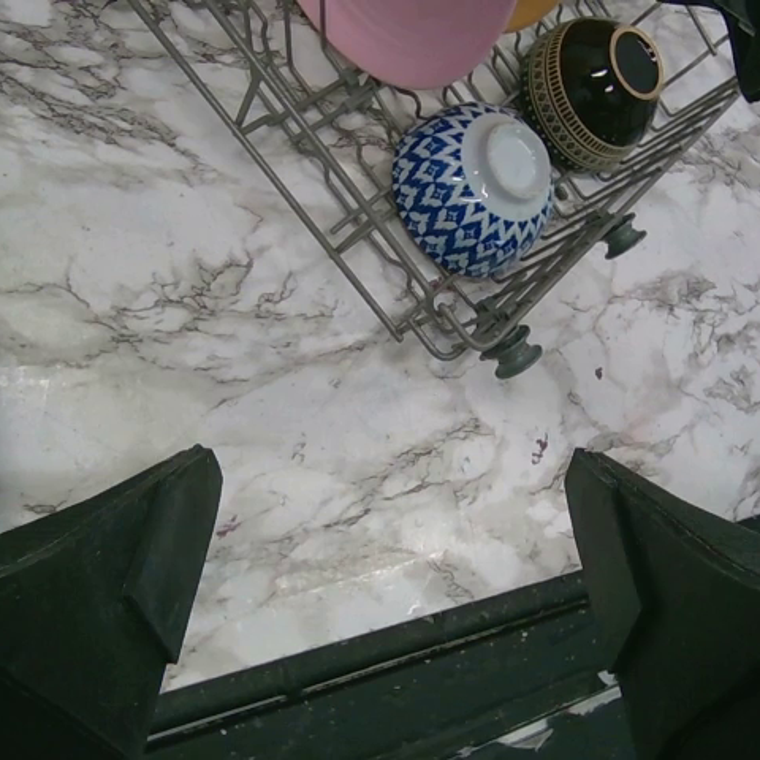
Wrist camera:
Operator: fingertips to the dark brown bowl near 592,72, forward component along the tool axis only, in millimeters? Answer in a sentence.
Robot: The forward offset of the dark brown bowl near 592,72 from the gripper's fingertips along the gripper's axis is 358 mm.
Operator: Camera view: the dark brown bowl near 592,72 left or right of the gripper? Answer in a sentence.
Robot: From the hand's current position, the dark brown bowl near 592,72 is to the right.
